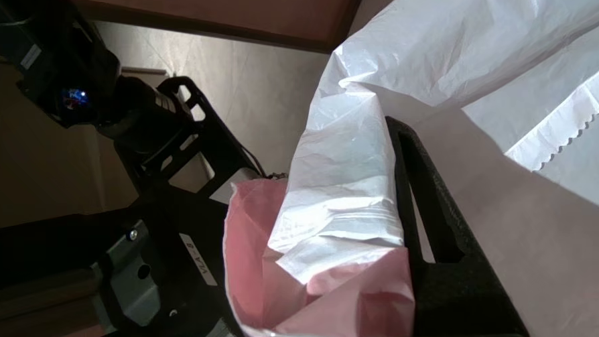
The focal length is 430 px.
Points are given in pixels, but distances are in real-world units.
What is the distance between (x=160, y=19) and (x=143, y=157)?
0.872 feet

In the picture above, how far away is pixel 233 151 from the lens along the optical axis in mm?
583

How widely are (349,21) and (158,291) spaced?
81.3 centimetres

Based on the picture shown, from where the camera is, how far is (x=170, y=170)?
626 mm

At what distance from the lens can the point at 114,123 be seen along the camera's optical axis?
569 millimetres

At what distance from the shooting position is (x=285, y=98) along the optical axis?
43.97 inches

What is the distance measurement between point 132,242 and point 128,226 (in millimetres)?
11

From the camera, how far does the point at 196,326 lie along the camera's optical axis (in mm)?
249

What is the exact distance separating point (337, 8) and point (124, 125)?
0.526 metres

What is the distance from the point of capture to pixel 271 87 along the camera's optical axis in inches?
45.70

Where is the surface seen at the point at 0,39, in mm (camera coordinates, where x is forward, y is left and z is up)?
(491, 320, 140)

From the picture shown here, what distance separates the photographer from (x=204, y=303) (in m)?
0.254

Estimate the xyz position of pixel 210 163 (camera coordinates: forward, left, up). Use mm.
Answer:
(596, 117, 8)

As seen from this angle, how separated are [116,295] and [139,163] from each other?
39.4 centimetres

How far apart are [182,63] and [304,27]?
77.3 cm

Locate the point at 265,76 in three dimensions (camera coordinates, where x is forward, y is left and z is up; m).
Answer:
(1.173, 0.088, 0.251)

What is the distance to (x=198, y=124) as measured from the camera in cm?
63.4

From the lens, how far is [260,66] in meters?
1.189
